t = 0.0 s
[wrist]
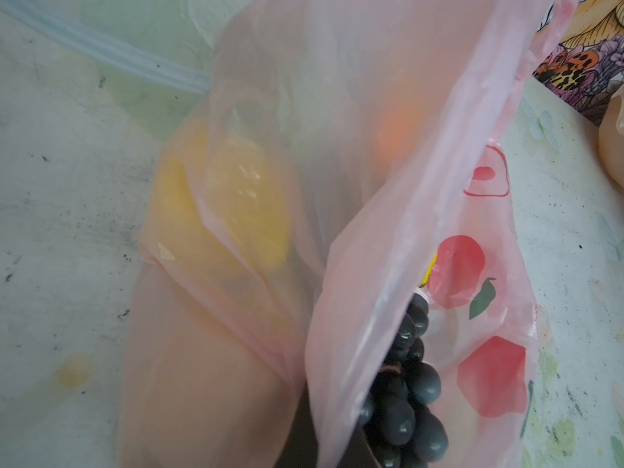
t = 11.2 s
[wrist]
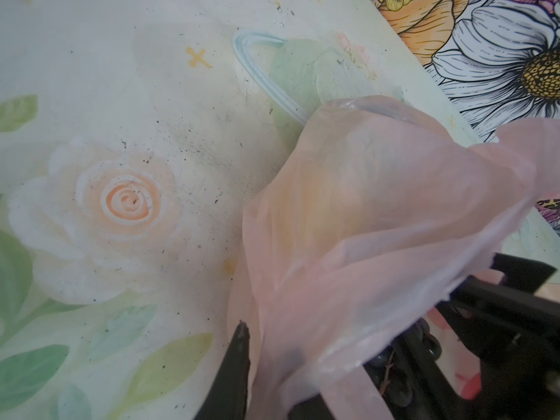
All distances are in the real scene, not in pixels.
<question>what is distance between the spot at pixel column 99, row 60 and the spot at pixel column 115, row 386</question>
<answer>202 millimetres.</answer>
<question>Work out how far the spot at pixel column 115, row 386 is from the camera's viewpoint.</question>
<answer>132 millimetres.</answer>
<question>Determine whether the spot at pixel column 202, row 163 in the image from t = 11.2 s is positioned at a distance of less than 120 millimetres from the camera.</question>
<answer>No.</answer>
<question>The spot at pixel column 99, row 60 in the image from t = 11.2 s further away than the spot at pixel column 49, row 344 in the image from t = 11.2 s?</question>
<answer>Yes.</answer>
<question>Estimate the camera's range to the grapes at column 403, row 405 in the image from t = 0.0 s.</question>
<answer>123 millimetres.</answer>
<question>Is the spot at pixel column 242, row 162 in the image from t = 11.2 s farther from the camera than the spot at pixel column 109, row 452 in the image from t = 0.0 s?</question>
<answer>Yes.</answer>
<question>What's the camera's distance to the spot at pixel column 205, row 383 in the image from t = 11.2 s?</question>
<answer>157 millimetres.</answer>
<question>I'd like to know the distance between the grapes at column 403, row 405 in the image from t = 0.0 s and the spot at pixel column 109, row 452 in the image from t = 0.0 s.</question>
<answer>132 millimetres.</answer>
